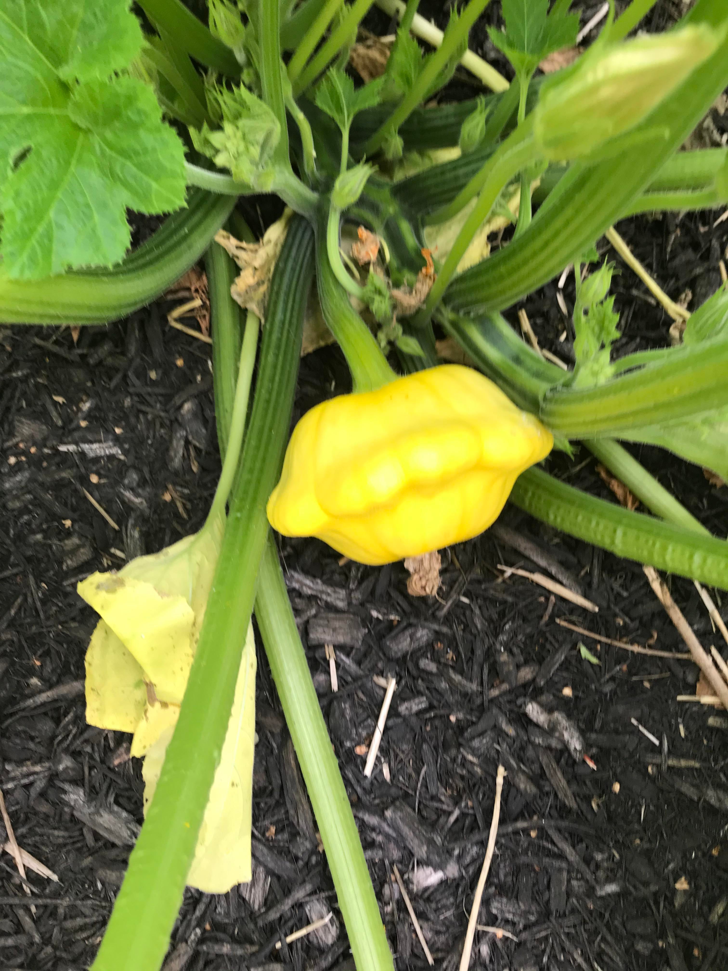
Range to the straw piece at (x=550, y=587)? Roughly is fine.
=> About 42 cm
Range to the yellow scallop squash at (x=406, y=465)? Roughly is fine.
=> About 30 cm
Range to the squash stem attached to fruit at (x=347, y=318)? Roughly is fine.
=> About 35 cm
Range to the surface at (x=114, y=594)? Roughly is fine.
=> About 34 cm
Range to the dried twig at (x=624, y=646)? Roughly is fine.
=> About 42 cm
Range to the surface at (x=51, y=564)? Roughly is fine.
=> About 40 cm
